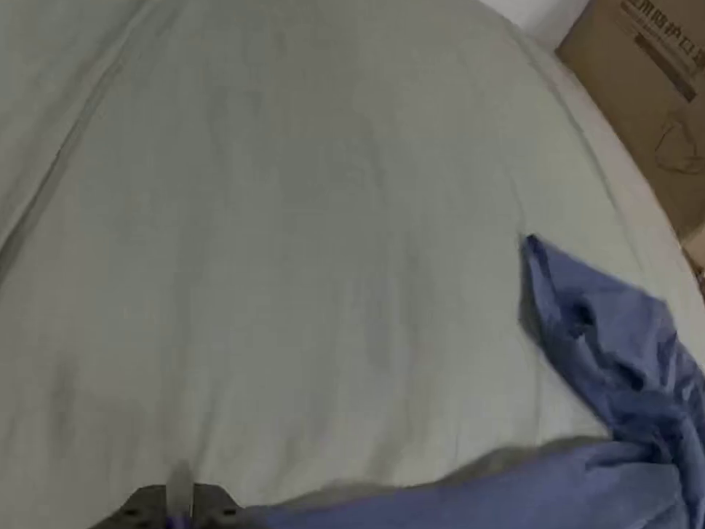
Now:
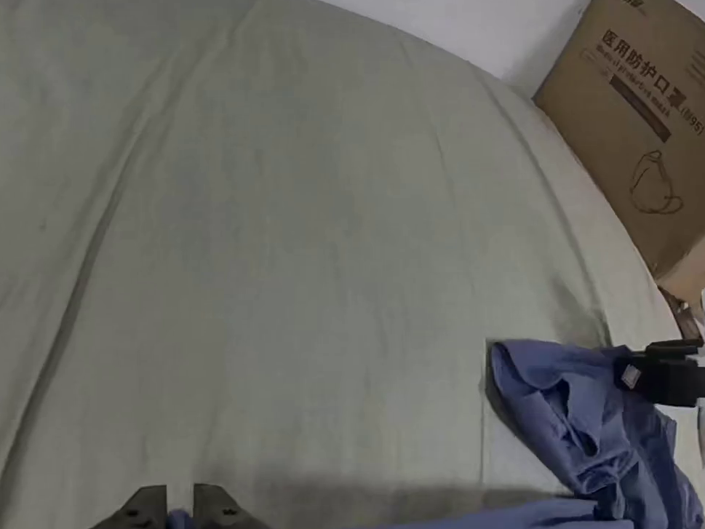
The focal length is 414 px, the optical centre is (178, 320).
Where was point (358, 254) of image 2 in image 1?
[381, 142]
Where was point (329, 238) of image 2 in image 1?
[349, 123]
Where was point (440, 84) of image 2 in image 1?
[460, 19]
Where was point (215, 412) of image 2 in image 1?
[219, 285]
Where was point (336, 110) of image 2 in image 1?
[352, 19]
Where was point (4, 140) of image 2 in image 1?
out of view
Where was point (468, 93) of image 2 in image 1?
[488, 32]
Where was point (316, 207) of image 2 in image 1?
[333, 95]
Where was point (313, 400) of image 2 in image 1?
[337, 281]
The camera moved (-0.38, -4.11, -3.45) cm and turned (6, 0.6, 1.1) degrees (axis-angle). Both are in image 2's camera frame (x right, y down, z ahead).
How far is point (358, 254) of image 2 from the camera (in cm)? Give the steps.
Match in image 1: (381, 142)
Lens distortion: too large to triangulate
Estimated depth ≈ 26.1 cm
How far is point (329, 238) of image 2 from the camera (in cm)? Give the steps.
Match in image 1: (349, 123)
Lens distortion: too large to triangulate
Estimated depth ≈ 26.4 cm
